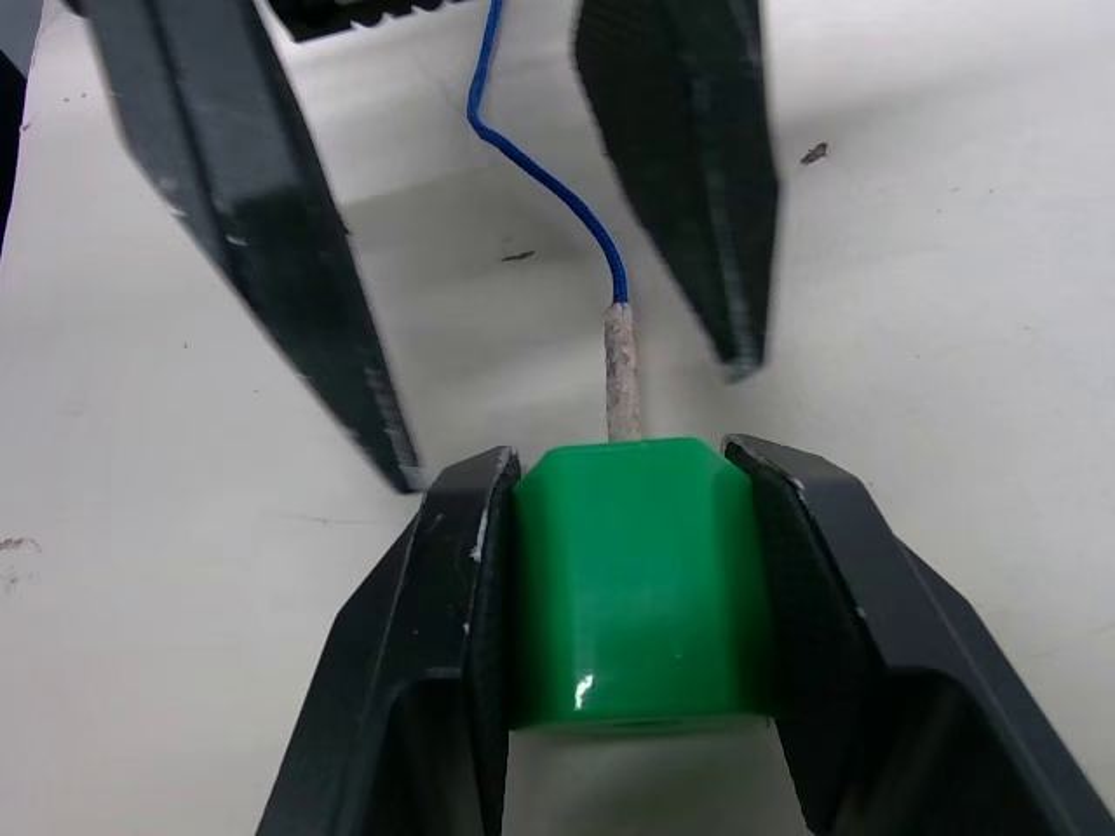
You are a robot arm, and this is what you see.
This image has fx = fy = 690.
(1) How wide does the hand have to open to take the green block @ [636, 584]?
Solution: The green block @ [636, 584]: about 28 mm.
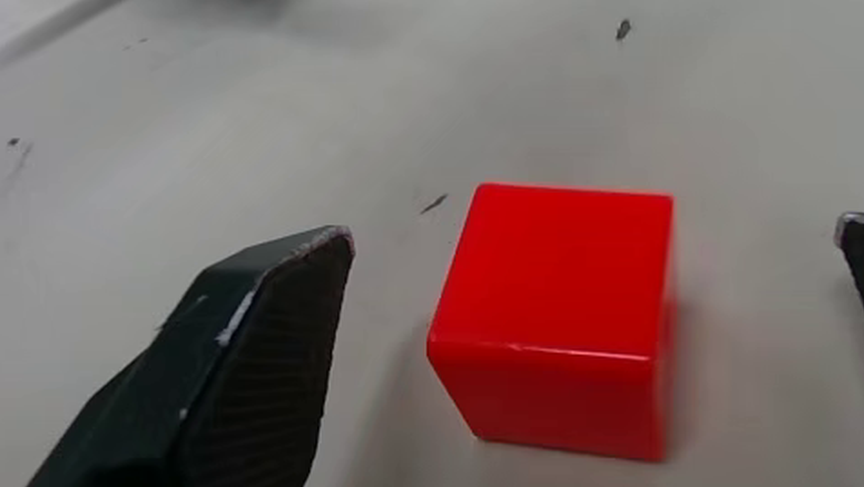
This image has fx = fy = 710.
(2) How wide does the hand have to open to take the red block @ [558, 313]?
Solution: The red block @ [558, 313]: about 30 mm.
